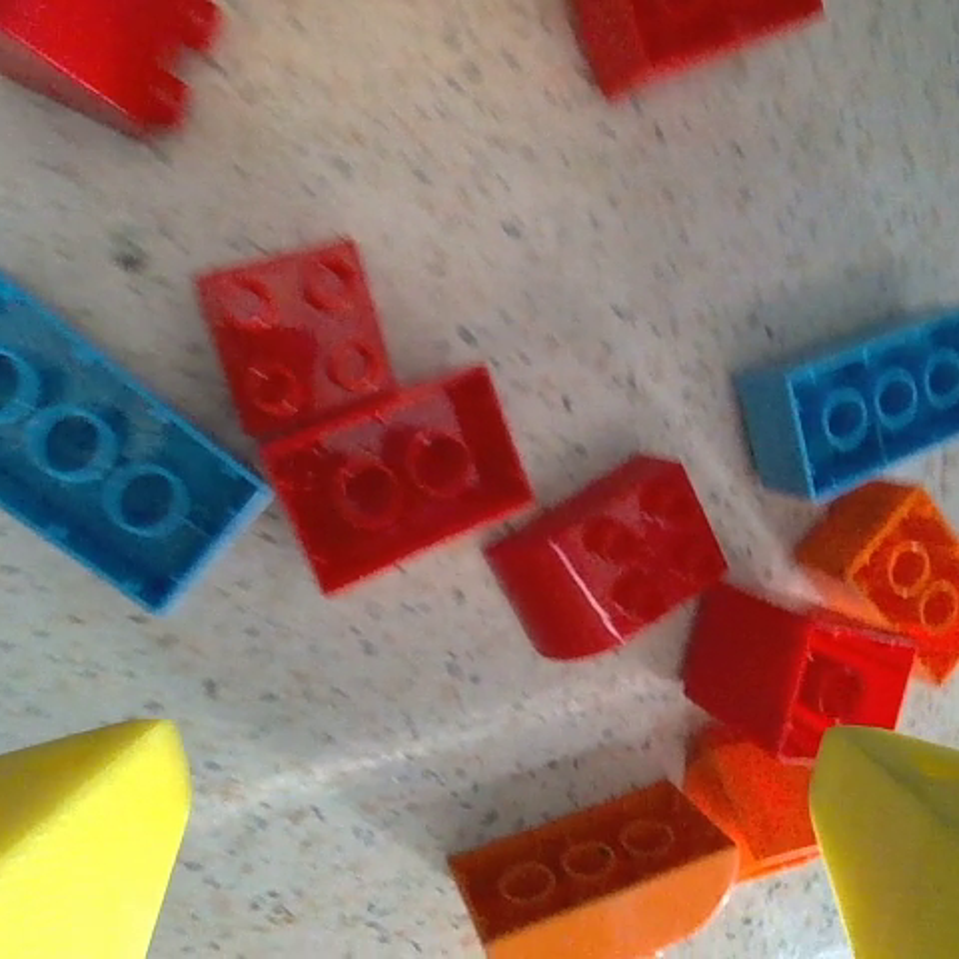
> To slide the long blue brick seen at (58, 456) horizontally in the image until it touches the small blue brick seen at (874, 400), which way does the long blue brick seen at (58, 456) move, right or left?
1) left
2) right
2) right
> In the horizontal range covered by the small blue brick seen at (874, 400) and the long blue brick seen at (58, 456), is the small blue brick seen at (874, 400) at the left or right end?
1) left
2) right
2) right
